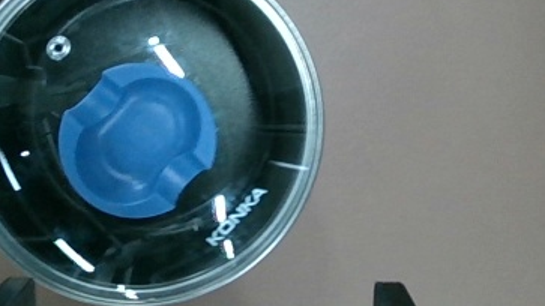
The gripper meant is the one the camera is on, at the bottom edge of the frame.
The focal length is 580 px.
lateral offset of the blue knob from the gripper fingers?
left by 1.3in
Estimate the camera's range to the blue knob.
approximately 9.1in
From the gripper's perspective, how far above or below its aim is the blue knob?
up by 1.1in
